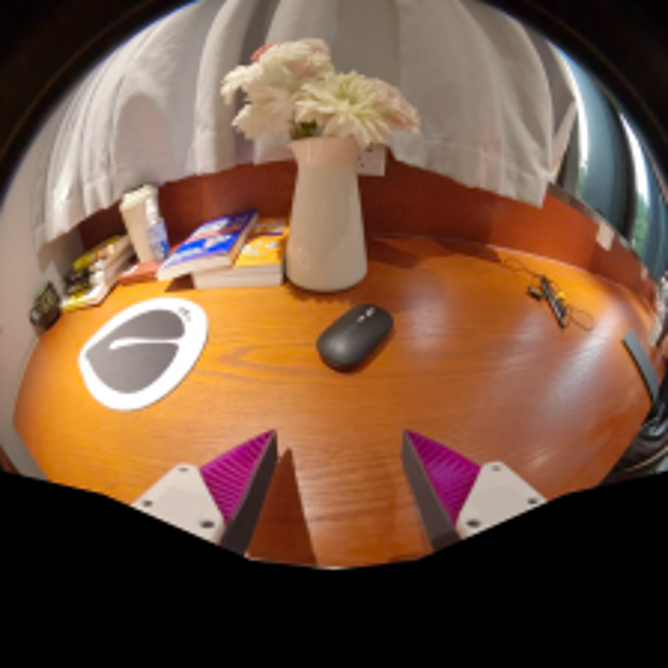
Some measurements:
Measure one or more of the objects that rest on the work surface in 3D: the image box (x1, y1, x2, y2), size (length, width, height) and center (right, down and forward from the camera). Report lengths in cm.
1. black computer mouse: [316, 304, 394, 370]; [9.4, 5.1, 2.8]; [2.5, 0.4, 29.4] cm

